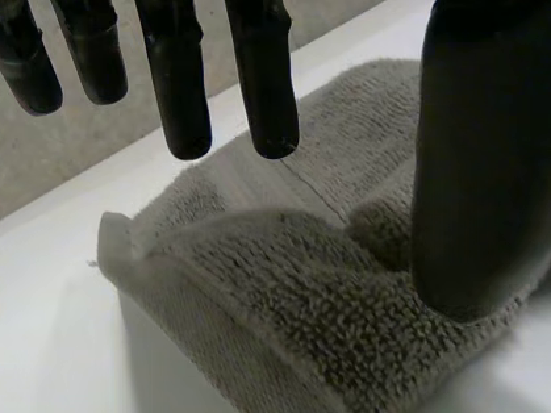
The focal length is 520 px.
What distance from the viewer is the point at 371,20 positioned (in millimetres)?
636

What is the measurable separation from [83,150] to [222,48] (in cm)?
21.6

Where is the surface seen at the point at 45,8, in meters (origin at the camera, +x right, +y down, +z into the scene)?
(-0.258, -0.221, 0.584)

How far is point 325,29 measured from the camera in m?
0.698

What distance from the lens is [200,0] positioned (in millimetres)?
640

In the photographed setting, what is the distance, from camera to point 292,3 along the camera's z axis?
2.225 feet

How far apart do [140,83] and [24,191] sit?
194 millimetres

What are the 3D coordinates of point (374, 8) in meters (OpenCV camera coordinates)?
(0.129, -0.258, 0.701)

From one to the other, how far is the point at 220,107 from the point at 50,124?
0.206 metres

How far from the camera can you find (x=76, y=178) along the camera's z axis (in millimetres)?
627

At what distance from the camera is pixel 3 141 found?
1.979 feet

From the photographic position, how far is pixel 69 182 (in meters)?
0.624

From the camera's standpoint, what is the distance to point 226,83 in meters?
0.673

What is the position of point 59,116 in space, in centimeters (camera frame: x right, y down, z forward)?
(-25.8, -10.7, 61.7)

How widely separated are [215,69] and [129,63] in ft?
0.347

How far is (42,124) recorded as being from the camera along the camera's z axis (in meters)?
0.612
